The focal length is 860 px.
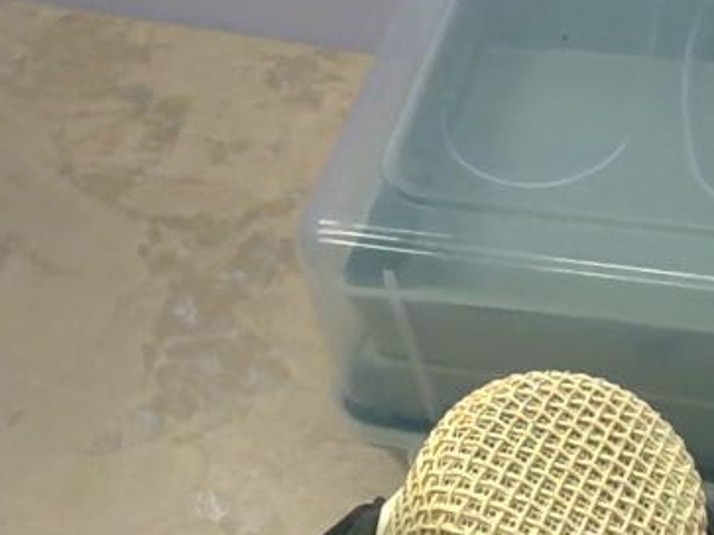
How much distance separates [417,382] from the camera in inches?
12.09

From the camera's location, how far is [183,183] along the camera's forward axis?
61.6cm

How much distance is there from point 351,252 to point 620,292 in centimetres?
8.4

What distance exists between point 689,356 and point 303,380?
28.4 centimetres

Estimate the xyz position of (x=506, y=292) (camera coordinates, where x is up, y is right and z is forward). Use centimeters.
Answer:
(-0.7, 4.5, 25.5)

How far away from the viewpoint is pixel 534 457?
106 mm

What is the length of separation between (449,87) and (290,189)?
30.7 centimetres

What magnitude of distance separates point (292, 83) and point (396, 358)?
39.3 centimetres

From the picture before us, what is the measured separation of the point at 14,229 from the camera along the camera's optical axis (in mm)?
630

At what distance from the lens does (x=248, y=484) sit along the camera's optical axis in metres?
0.465

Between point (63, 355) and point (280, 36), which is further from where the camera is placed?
point (280, 36)

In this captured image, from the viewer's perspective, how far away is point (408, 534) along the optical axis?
112 mm

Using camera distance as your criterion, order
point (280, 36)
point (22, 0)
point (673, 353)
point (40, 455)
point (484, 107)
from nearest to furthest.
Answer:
point (673, 353) → point (484, 107) → point (40, 455) → point (280, 36) → point (22, 0)

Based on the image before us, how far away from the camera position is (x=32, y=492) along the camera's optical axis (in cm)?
49.9

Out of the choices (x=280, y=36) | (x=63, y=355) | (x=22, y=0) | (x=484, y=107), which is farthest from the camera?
(x=22, y=0)

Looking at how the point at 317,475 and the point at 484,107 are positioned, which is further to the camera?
the point at 317,475

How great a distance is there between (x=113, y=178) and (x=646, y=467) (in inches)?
22.61

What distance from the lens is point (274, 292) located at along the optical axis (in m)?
0.540

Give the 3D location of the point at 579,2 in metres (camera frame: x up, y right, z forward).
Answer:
(0.097, 0.081, 0.307)

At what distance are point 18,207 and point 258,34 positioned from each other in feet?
0.702

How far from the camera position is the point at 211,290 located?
21.82 inches

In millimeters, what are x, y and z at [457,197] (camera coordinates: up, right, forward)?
(21, 31, 260)

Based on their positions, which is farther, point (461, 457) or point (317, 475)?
point (317, 475)
